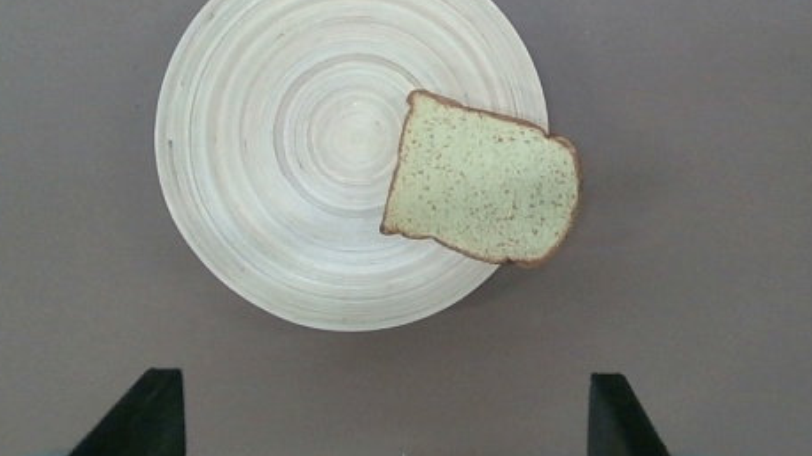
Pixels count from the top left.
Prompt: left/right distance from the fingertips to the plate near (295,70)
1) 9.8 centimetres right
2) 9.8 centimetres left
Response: 2) 9.8 centimetres left

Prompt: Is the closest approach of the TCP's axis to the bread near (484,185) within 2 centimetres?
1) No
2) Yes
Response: 1) No

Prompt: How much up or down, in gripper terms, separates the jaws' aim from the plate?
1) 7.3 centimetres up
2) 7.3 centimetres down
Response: 1) 7.3 centimetres up

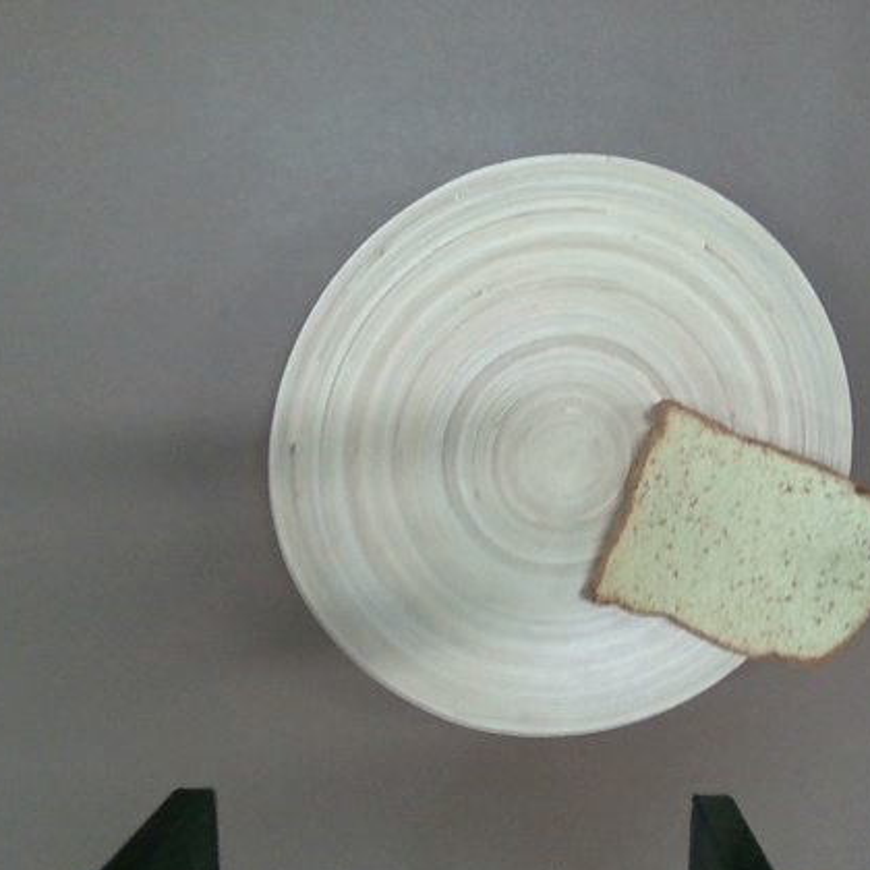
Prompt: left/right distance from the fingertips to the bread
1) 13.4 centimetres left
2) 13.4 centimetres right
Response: 2) 13.4 centimetres right

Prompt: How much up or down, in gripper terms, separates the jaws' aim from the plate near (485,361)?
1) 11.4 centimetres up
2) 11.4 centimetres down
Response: 1) 11.4 centimetres up

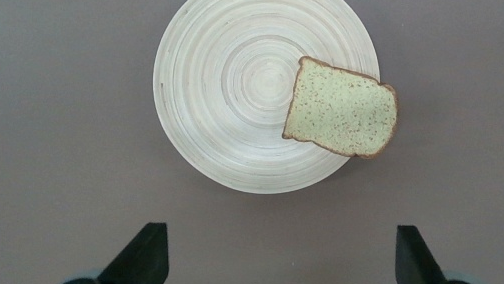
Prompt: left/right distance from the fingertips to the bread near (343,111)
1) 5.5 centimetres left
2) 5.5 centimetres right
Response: 2) 5.5 centimetres right

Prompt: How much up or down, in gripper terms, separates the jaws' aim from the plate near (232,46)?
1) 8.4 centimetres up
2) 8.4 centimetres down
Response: 1) 8.4 centimetres up

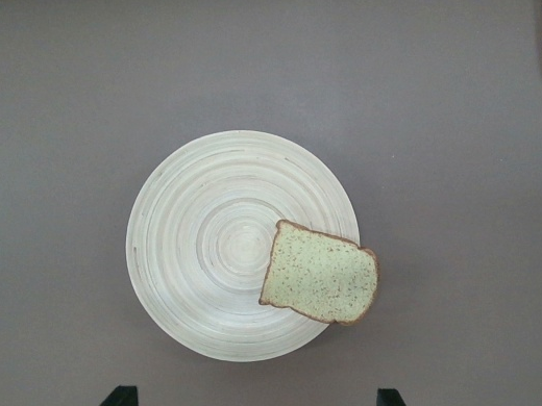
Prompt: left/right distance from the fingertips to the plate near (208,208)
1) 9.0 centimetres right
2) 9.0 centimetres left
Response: 2) 9.0 centimetres left

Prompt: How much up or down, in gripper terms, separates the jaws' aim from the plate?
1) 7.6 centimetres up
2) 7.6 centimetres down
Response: 1) 7.6 centimetres up

